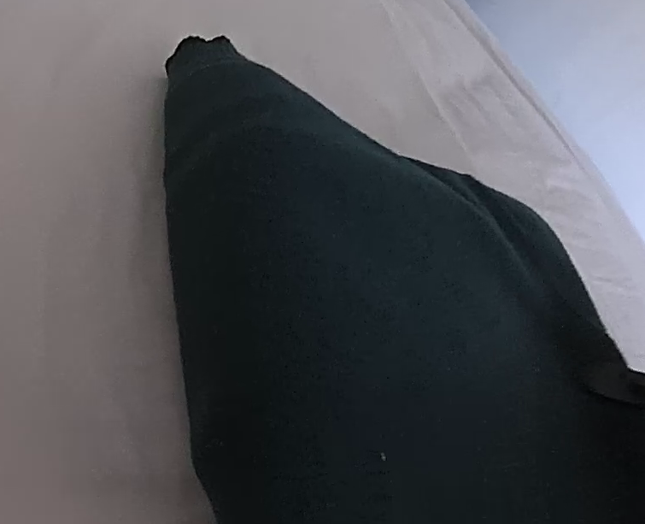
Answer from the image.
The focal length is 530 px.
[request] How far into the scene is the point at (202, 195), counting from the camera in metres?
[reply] 0.219 m
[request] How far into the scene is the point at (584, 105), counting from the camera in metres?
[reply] 1.354 m
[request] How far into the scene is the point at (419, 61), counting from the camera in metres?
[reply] 0.562 m
